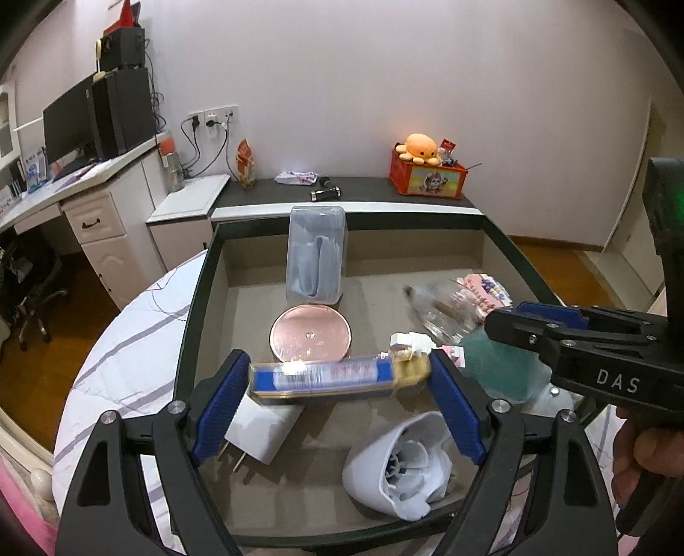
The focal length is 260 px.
### Estimate the true distance between the point at (431, 92) and the point at (230, 151). Tell me briefly.
roughly 101.3 centimeters

### Any idea how far the point at (219, 162) is from the white plug adapter at (260, 427)? Tell me briefly.
Roughly 129.8 centimeters.

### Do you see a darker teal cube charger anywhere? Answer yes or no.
No

### Can you tell how far the dark-rimmed tray at (201, 295) is from the camera? Tell me briefly.
About 16.5 centimeters.

### Could you estimate how far the point at (423, 410) is from the camera? Tell me briefly.
The depth is 15.9 centimeters.

